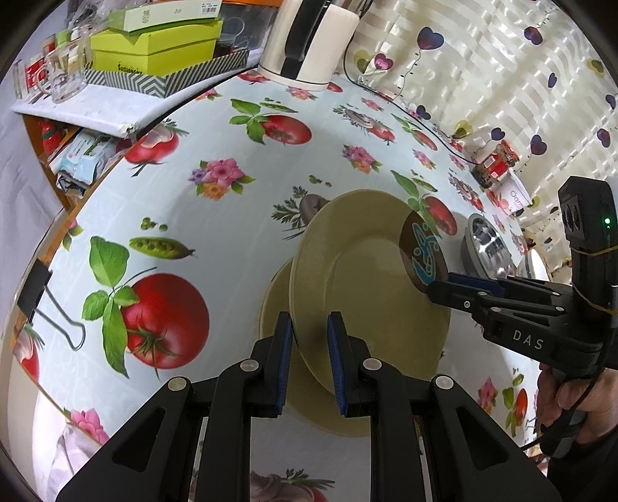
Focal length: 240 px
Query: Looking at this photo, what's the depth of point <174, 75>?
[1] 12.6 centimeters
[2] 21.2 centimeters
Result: 2
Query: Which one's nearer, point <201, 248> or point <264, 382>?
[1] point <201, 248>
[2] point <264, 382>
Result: 2
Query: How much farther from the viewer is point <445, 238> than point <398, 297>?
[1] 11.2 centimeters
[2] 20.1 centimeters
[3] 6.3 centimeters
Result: 1
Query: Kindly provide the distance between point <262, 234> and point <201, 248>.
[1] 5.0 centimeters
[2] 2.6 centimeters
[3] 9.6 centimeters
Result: 1
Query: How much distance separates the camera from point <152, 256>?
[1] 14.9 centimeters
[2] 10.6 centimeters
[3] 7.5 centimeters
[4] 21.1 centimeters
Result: 1
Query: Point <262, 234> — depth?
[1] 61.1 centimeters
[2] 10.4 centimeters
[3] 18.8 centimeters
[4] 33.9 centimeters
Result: 3
